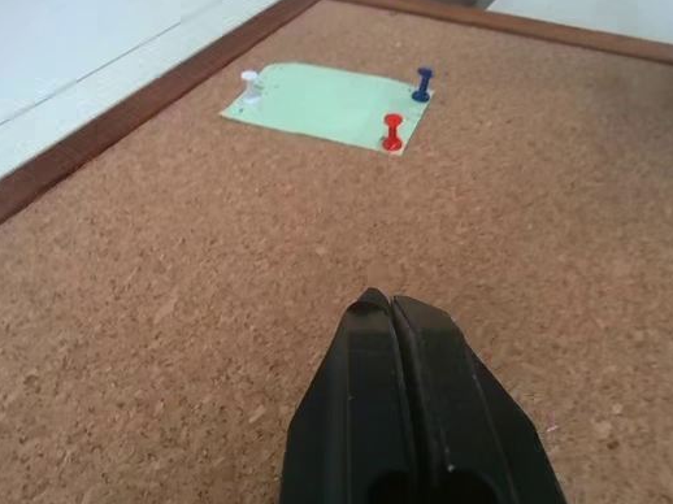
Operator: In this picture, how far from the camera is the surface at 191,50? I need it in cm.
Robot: approx. 27.6 centimetres
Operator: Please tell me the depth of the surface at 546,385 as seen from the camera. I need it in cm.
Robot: approx. 11.9 centimetres
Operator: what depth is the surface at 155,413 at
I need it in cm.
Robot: approx. 11.6 centimetres
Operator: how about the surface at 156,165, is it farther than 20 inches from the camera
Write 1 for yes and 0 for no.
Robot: 0
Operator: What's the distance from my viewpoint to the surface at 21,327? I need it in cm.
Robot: approx. 13.4 centimetres
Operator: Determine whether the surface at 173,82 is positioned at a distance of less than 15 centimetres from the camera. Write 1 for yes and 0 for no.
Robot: 0
